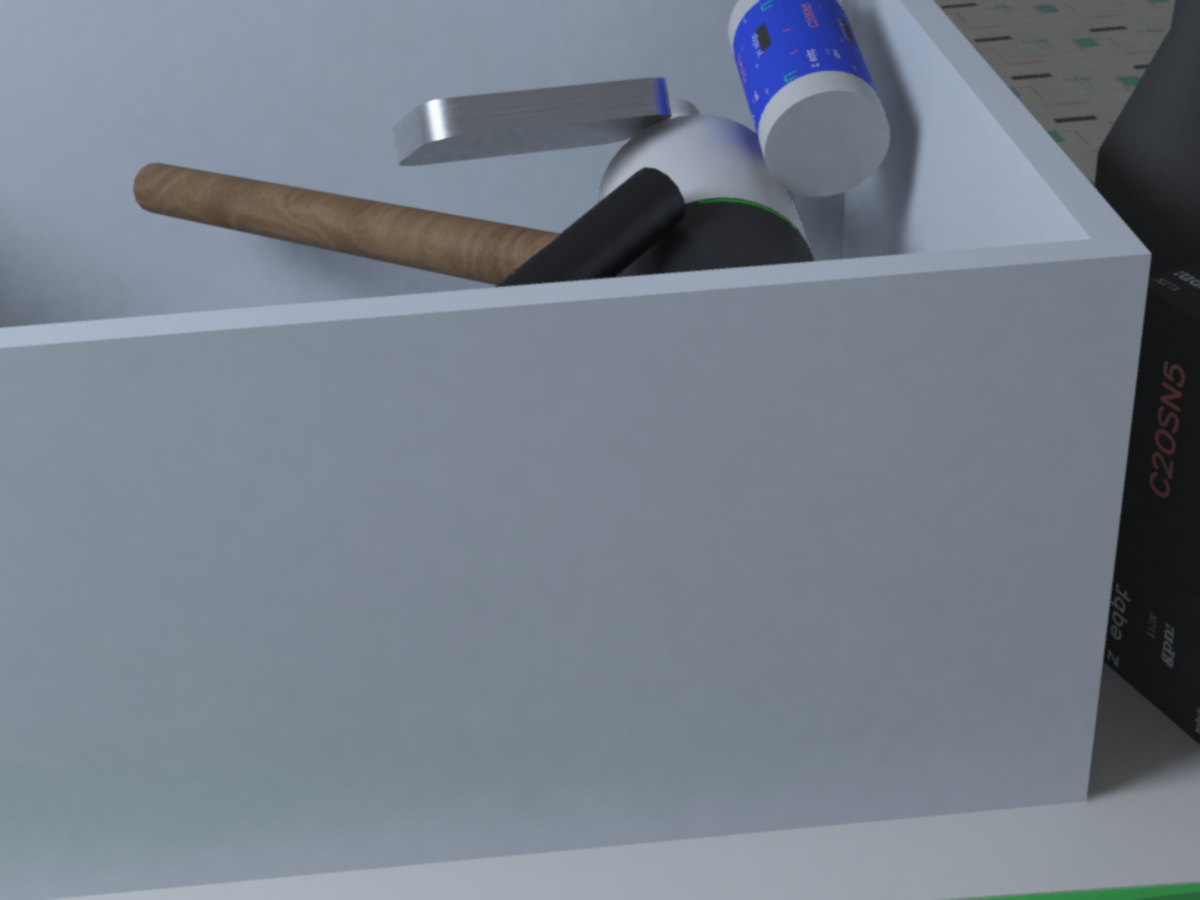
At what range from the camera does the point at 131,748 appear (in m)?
0.59

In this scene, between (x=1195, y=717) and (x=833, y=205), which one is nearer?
(x=1195, y=717)

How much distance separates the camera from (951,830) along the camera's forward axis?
628mm

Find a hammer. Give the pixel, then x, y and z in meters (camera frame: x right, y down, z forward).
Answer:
[422, 230], at (-0.073, -0.090, 0.709)

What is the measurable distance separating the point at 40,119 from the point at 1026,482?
0.55 metres

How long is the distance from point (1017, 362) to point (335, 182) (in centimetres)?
46.2

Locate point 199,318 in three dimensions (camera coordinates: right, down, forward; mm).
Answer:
(-121, -40, 522)

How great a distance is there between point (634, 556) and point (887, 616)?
91 millimetres

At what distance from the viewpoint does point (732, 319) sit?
52.5 centimetres

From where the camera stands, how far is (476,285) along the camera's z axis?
93.6 centimetres

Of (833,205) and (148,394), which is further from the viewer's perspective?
(833,205)

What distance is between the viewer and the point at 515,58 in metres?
0.87

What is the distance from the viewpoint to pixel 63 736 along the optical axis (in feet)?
1.92

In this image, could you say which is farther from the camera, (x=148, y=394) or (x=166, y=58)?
(x=166, y=58)

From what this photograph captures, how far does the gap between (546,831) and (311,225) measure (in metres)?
0.29

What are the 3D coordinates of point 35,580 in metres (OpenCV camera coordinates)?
(-0.180, 0.042, 0.553)

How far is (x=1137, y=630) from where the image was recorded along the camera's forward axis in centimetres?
67.8

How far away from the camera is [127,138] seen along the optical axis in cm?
88.0
